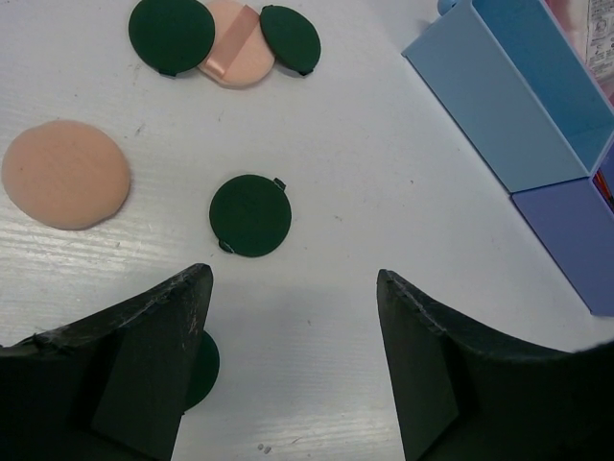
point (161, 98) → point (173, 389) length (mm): 185
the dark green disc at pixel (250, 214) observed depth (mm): 242
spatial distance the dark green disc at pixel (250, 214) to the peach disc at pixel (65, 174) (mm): 104
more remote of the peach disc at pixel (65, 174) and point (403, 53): point (403, 53)
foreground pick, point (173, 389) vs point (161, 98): point (173, 389)
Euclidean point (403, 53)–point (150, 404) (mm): 321
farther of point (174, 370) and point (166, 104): point (166, 104)
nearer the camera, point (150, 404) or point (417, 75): point (150, 404)
